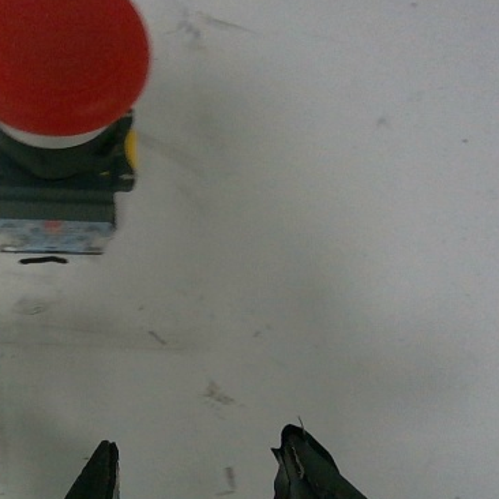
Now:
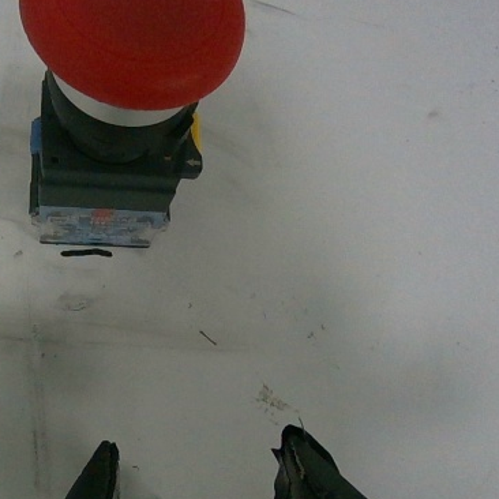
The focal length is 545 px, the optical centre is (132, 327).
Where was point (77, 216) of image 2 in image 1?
[28, 227]
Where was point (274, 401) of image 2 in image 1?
[221, 397]
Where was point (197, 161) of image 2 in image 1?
[129, 175]
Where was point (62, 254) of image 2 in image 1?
[20, 261]
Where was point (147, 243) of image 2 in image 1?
[99, 250]
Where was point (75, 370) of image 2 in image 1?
[31, 369]
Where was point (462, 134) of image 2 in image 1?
[409, 140]
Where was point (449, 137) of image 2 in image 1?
[396, 143]
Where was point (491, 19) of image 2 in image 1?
[439, 30]
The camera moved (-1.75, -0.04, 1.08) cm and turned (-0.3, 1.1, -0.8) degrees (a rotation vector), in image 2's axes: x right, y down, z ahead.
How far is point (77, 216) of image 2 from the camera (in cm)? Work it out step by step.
In image 1: (28, 227)
Lens distortion: small
Corrected for the turn = (28, 227) rotated by (0.3, -1.1, 0.8) degrees = (18, 222)
Disparity in x = 18 - 77 = -59 px
Pixels from centre = 18 - 132 = -114 px
Depth = (focal length · move right - pixels from centre · move ahead) / disparity = (545 · (-1.75) - (-114) · 1.08) / (-59) = (-953.75 - (-123.12)) / (-59) = -830.63 / (-59) = 14.1 cm
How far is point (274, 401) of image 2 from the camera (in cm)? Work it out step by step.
In image 1: (221, 397)
Lens distortion: small
Corrected for the turn = (221, 397) rotated by (0.3, -1.1, 0.8) degrees = (209, 395)
Disparity in x = 209 - 274 = -65 px
Pixels from centre = 209 - 132 = 77 px
Depth = (focal length · move right - pixels from centre · move ahead) / disparity = (545 · (-1.75) - 77 · 1.08) / (-65) = (-953.75 - 83.16) / (-65) = -1036.91 / (-65) = 16.0 cm
